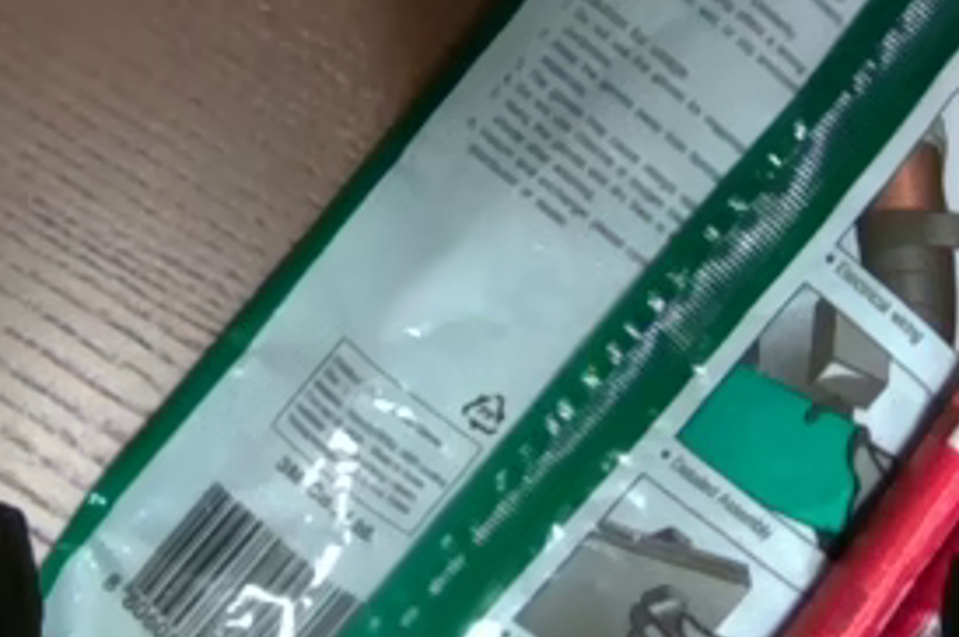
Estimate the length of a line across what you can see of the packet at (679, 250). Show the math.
Actual span: about 11.4 cm
Opposite edges: (470, 46), (891, 456)
Span in the image = sqrt((891 - 470)^2 + (456 - 46)^2) = 588 px
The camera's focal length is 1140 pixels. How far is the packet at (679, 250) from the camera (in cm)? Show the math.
Depth = focal length * actual span / span in the image = 1140 * 11.4 / 588 = 22.1 cm
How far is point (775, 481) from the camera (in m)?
0.219
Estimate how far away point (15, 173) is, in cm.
21.9
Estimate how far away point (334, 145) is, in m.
0.223
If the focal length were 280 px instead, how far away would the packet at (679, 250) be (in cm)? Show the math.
Depth = focal length * actual span / span in the image = 280 * 11.4 / 588 = 5.4 cm
